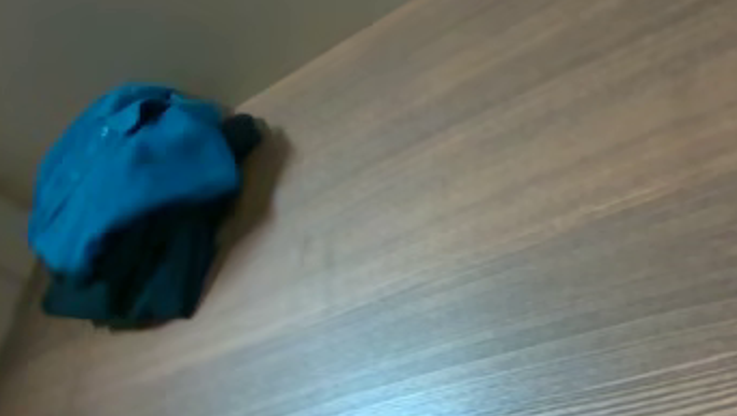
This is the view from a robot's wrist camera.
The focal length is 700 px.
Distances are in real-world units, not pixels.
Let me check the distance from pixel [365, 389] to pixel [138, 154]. roughly 37.3 centimetres
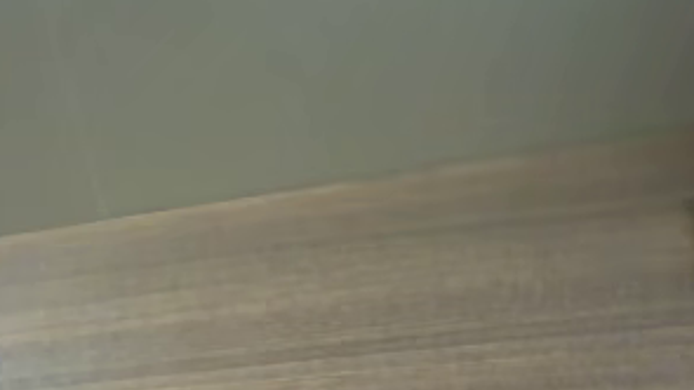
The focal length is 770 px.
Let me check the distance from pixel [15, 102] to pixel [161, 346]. roughly 26.0 centimetres
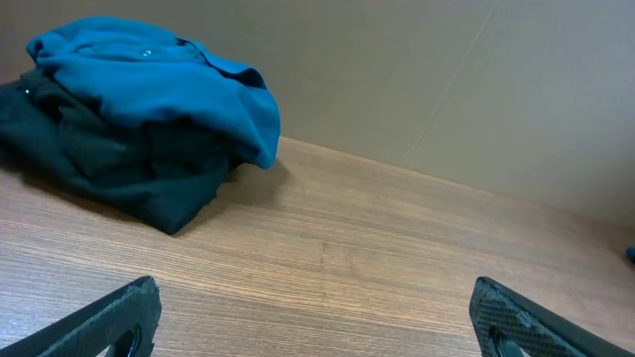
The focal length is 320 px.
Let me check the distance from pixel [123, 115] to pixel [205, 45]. roughly 28.4 centimetres
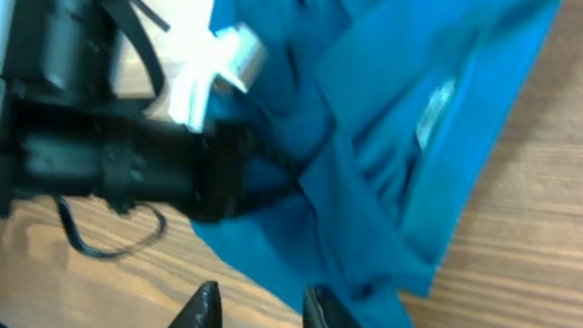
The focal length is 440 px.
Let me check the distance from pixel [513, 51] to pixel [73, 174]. roughly 25.0 centimetres
